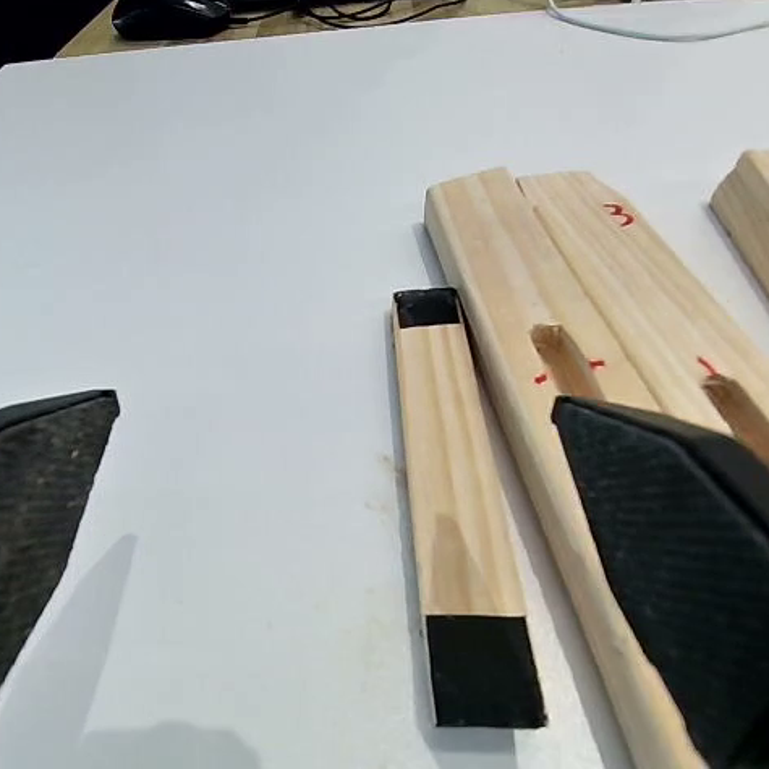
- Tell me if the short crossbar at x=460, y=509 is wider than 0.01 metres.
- yes
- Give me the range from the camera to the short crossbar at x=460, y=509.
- 13.6 centimetres
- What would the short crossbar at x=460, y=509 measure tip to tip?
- 14.0 centimetres
